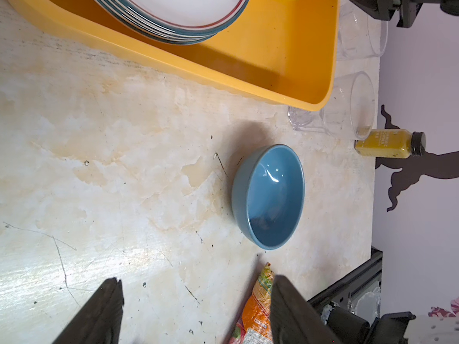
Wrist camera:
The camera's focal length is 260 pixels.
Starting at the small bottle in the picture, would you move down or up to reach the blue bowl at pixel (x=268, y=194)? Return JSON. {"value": "down"}
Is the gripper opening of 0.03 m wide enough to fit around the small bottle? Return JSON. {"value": false}
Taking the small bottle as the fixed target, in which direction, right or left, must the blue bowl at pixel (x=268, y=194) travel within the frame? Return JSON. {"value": "right"}
